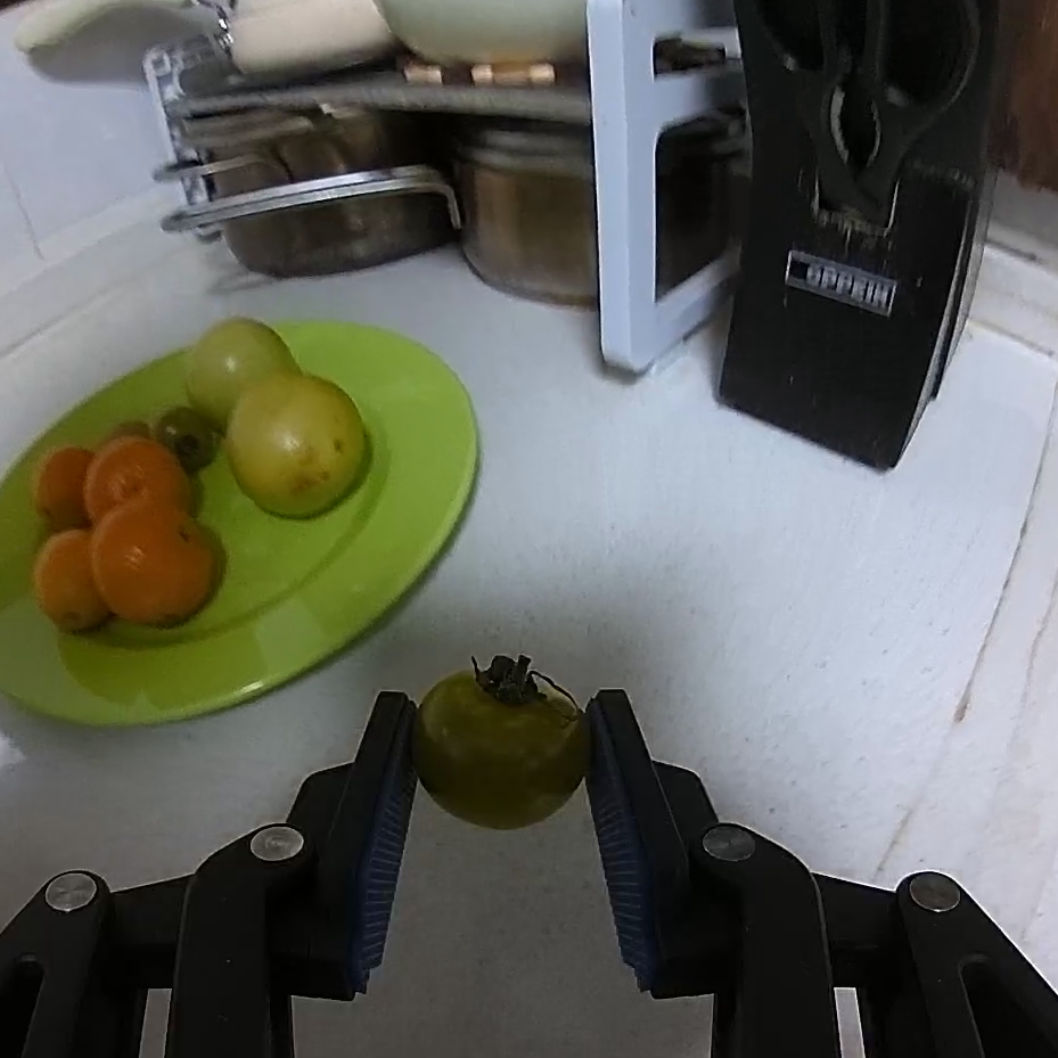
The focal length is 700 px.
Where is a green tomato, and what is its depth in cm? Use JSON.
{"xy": [501, 747], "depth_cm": 10.3}
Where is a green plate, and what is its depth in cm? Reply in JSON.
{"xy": [399, 467], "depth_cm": 25.4}
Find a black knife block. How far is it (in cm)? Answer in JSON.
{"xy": [814, 355], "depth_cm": 24.1}
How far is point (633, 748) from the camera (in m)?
0.097
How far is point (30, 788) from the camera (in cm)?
17.9
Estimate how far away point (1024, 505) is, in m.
0.228
